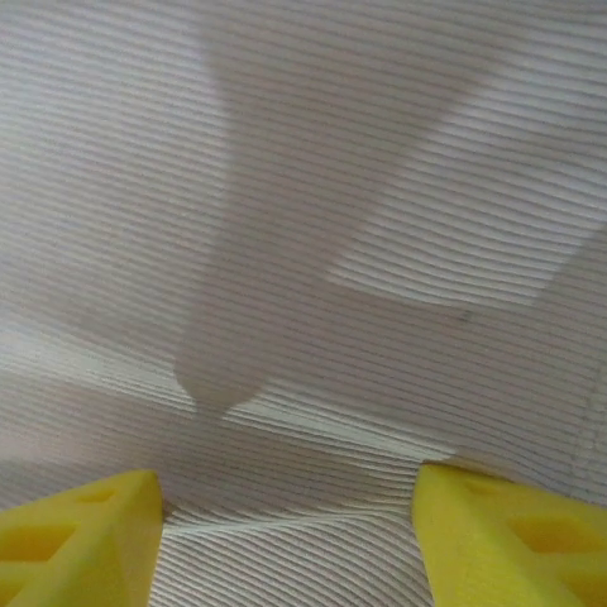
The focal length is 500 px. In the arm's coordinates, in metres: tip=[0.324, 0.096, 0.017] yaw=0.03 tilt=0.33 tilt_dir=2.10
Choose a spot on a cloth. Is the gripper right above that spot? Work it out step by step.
Cloth: at (276, 253)
Where the gripper would land: (293, 480)
Offset right in the picture ≈ -0.003 m
Offset up in the picture ≈ 0.045 m
Picture right, in the arm's axes = (cos(yaw), sin(yaw)) = (cos(0.03), sin(0.03)) = (1.000, 0.030)
Picture up, in the arm's axes = (-sin(yaw), cos(yaw)) = (-0.030, 1.000)
Move = offset right · picture right + offset up · picture up = -0.003 · (1.000, 0.030) + 0.045 · (-0.030, 1.000) = (-0.004, 0.045) m
Target = tip + move = (0.324, 0.096) + (-0.004, 0.045) = (0.320, 0.141) m
Distance to move = √((-0.004)² + 0.045²) = 0.045 m
Lined up (within 0.02 m)? 0.045 ≥ 0.02, so no
